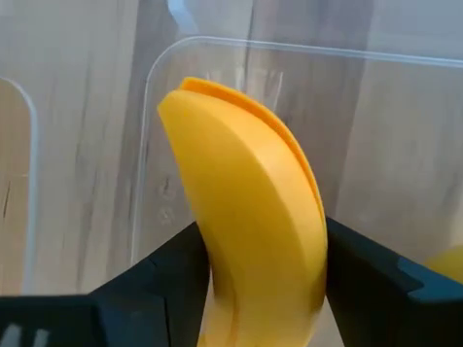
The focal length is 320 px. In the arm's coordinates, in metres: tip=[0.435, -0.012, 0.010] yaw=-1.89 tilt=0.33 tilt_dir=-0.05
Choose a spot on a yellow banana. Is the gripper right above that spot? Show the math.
Yellow banana: pixel (250, 166)
Where the gripper would land: (263, 229)
Offset right in the picture ~ -0.003 m
Offset up in the picture ~ 0.022 m
Picture right, in the arm's axes = (cos(yaw), sin(yaw)) = (cos(-1.89), sin(-1.89)) = (-0.314, -0.949)
Picture up, in the arm's axes = (-sin(yaw), cos(yaw)) = (0.949, -0.314)
Move = offset right * picture right + offset up * picture up = -0.003 * (-0.314, -0.949) + 0.022 * (0.949, -0.314) = (0.022, -0.004) m
Goal = tip + move = (0.435, -0.012) + (0.022, -0.004) = (0.457, -0.016) m
Length of the move = sqrt(0.022**2 + (-0.004)**2) = 0.022 m
Lined up (within 0.02 m)? 0.022 >= 0.02, so no
